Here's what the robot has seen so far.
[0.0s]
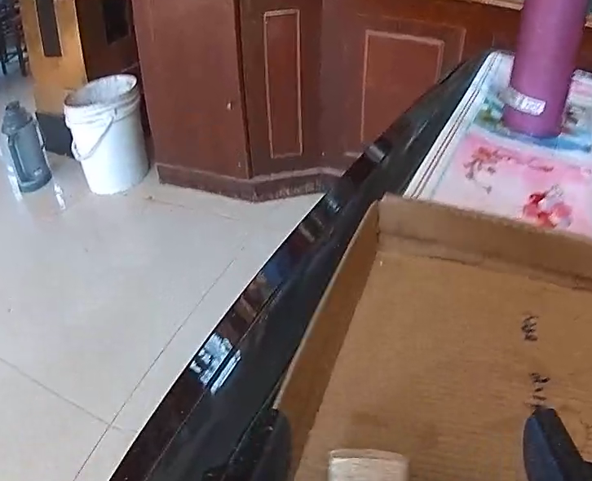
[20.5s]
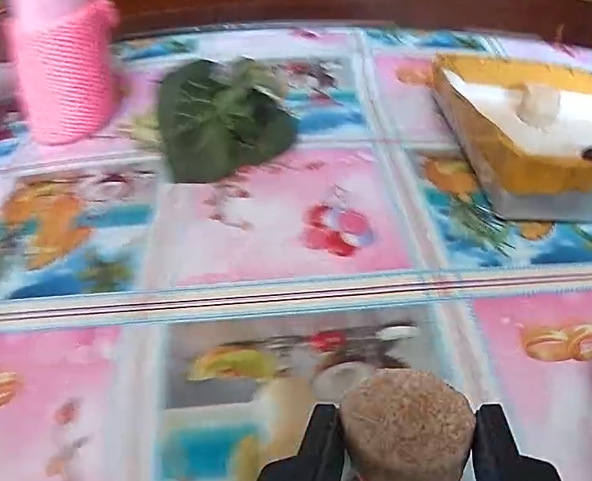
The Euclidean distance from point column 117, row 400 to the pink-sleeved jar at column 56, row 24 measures 26.3 cm.
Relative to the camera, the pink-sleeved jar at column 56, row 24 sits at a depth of 30.6 cm.
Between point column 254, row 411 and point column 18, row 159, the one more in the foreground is point column 254, row 411.
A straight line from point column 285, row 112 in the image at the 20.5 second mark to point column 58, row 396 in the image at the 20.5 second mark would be 25.8 cm long.
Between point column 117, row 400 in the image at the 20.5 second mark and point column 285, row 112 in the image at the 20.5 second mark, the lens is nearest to point column 117, row 400 in the image at the 20.5 second mark.
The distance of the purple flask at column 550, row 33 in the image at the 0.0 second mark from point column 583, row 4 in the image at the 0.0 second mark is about 4.4 cm.
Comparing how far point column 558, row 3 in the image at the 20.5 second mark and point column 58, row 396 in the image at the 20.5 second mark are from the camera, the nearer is point column 58, row 396 in the image at the 20.5 second mark.
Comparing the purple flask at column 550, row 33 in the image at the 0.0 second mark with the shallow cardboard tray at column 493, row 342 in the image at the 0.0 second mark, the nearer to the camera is the shallow cardboard tray.
